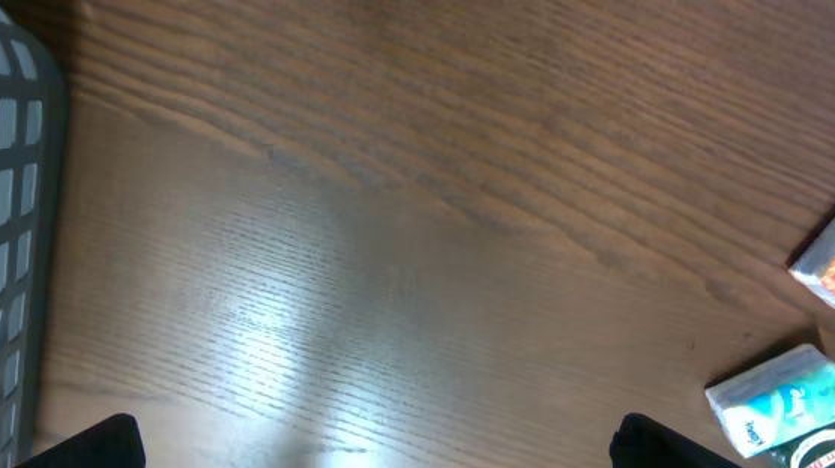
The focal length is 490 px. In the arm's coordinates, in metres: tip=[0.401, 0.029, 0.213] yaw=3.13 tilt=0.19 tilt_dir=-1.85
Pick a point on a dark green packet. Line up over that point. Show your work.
Dark green packet: pixel (808, 464)
Where the gripper would land: (353, 232)
Offset right in the picture ≈ 0.327 m
Offset up in the picture ≈ -0.165 m
Picture right, in the arm's axes = (cos(yaw), sin(yaw)) = (cos(3.13), sin(3.13)) = (-1.000, 0.012)
Picture up, in the arm's axes = (-sin(yaw), cos(yaw)) = (-0.012, -1.000)
Move = offset right * picture right + offset up * picture up = 0.327 * (-1.000, 0.012) + (-0.165) * (-0.012, -1.000) = (-0.325, 0.169) m
Goal = tip + move = (0.401, 0.029) + (-0.325, 0.169) = (0.076, 0.198) m
Distance to move = sqrt((-0.325)^2 + 0.169^2) = 0.366 m
Lined up already (within 0.02 m)? 0.366 >= 0.02, so no
